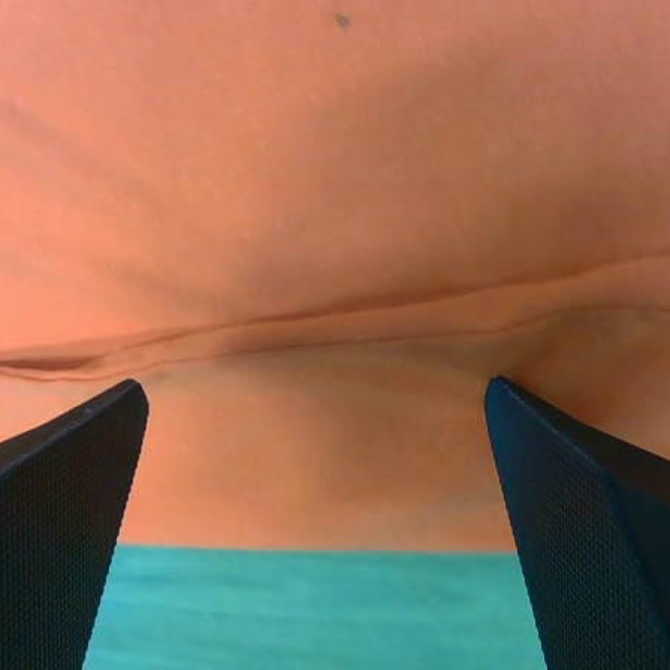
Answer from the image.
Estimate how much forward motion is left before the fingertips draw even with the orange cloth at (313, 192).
3.9 cm.
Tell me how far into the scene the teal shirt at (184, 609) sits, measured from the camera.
24.4 cm.
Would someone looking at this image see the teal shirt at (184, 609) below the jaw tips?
Yes.
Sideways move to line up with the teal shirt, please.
Left by 5.8 cm.
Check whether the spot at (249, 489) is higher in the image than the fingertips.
No.
